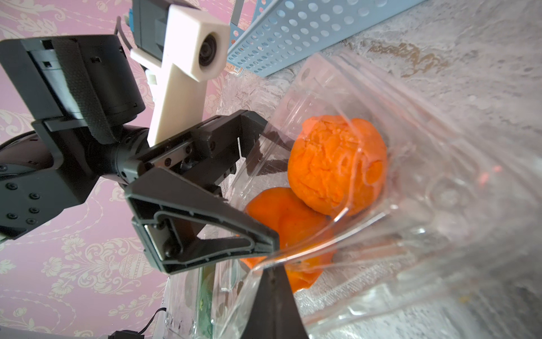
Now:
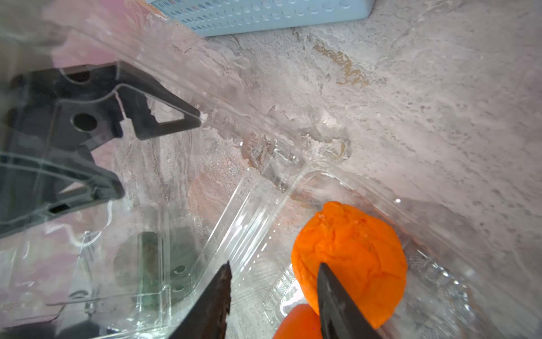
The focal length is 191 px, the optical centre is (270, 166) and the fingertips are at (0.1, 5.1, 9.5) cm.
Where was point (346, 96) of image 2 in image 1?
[417, 87]
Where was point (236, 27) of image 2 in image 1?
[290, 58]
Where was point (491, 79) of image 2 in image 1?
out of view
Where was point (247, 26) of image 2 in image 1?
[300, 53]
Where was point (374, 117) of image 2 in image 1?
[464, 102]
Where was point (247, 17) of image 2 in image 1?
[298, 44]
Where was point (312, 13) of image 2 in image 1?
[363, 15]
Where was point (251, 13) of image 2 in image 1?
[301, 39]
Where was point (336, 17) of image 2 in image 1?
[392, 10]
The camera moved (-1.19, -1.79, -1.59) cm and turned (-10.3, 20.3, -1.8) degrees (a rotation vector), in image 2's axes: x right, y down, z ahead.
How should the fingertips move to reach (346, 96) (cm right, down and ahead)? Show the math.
Same point in image 1: (417, 87)
Lens distortion: small
Corrected for the turn = (417, 87) rotated by (10.3, -20.3, 1.8) degrees = (339, 66)
Disparity in y = 66 - 96 = -30 px
Pixels from centre = 66 - 166 = -100 px
Depth = (focal length × move down - pixels from centre × move ahead) / disparity = (191 × (-1.79) - (-100) × (-1.59)) / (-30) = (-341.89 - 159) / (-30) = -500.89 / (-30) = 16.7 cm
Right of the camera ≈ 6.6 cm
Down from the camera ≈ -5.7 cm
Offset = (right, down, depth) - fingertips = (6.6, -5.7, 16.7) - (0.1, 5.1, 9.5) = (6.5, -10.8, 7.2) cm
Would closing now pinch that exact spot? no
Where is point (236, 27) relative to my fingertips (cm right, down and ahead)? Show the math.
Same point in image 1: (290, 58)
Lens distortion: small
Corrected for the turn = (290, 58) rotated by (10.3, -20.3, 1.8) degrees = (224, 3)
Disparity in y = 3 - 27 = -24 px
Pixels from centre = 3 - 166 = -163 px
Depth = (focal length × move down - pixels from centre × move ahead) / disparity = (191 × (-1.79) - (-163) × (-1.59)) / (-24) = (-341.89 - 259.17) / (-24) = -601.06 / (-24) = 25.0 cm
Right of the camera ≈ -4.5 cm
Down from the camera ≈ -17.0 cm
Offset = (right, down, depth) - fingertips = (-4.5, -17.0, 25.0) - (0.1, 5.1, 9.5) = (-4.6, -22.1, 15.5) cm
Would closing now pinch that exact spot? no
